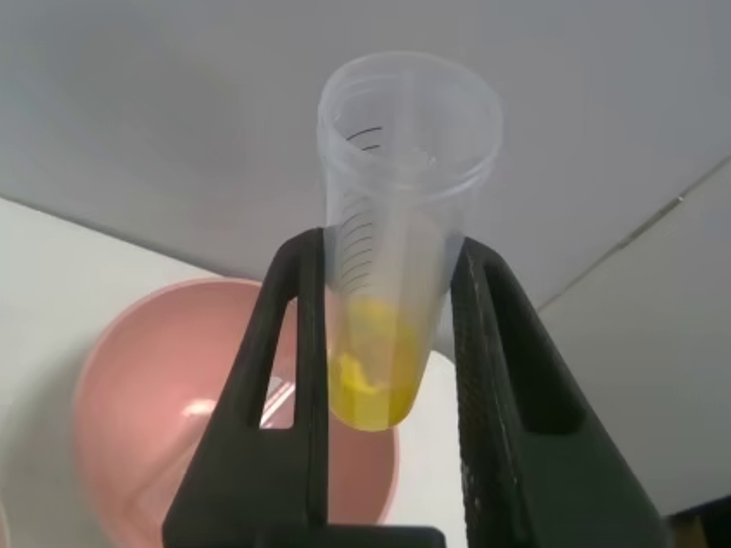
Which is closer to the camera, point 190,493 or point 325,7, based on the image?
point 190,493

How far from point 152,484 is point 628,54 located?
11.76 inches

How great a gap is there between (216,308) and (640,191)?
0.24 meters

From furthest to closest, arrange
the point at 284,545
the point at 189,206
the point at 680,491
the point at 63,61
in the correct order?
the point at 680,491 > the point at 189,206 > the point at 63,61 > the point at 284,545

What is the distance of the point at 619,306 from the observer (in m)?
0.39

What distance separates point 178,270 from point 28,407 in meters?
0.12

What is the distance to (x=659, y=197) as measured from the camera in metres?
0.32

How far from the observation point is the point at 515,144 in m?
0.30

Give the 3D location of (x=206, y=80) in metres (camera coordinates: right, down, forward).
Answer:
(-0.078, -0.095, 0.273)

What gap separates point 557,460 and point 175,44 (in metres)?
0.26

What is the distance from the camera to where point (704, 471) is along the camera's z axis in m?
0.58

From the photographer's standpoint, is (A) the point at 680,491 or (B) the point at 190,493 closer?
(B) the point at 190,493

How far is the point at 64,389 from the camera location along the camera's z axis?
288 millimetres

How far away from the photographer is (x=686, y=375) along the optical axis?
451 millimetres

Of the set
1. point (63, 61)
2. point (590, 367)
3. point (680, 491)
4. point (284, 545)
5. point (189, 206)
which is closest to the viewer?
point (284, 545)

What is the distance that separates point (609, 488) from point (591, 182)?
270mm

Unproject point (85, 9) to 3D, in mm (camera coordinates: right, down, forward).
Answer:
(-127, -120, 248)

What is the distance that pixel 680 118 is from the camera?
281 mm

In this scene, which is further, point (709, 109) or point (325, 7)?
point (709, 109)

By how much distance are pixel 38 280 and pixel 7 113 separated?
0.308ft

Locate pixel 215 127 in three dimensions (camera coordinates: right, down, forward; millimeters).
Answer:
(-79, -77, 293)

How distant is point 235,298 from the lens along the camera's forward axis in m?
0.29

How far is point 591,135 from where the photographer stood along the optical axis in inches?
11.43
